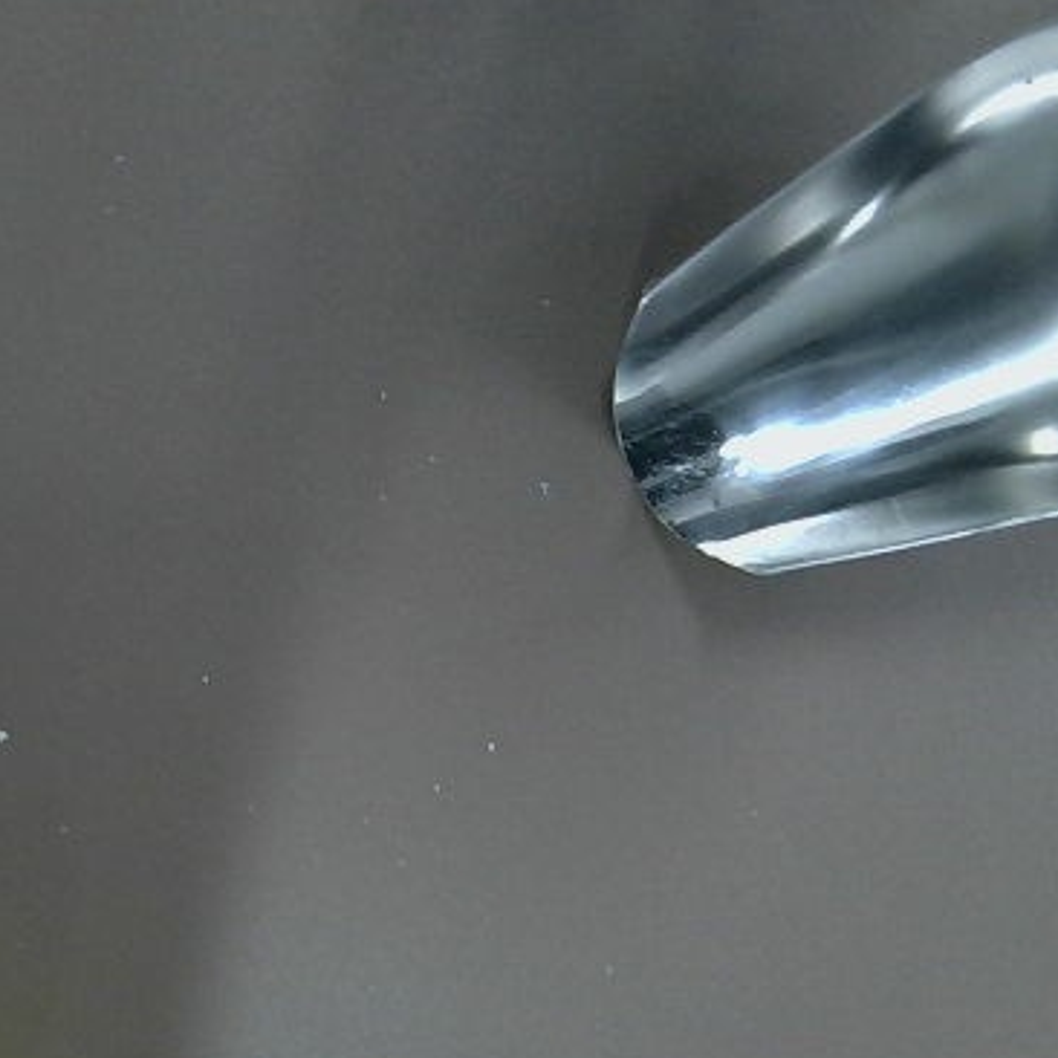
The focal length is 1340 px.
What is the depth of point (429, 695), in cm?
32.0
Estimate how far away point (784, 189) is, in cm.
29.5
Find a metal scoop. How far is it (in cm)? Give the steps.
Position in the image: (1010, 310)
Edge pixels: (919, 95), (1012, 522)
Size in the image = √((1012 − 919)² + (522 − 95)²) = 437 px
Real size ≈ 9.3 cm
Depth = focal length × real size ÷ size in the image = 1340 × 9.3 ÷ 437 = 28.5 cm
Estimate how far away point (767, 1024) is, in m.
0.323
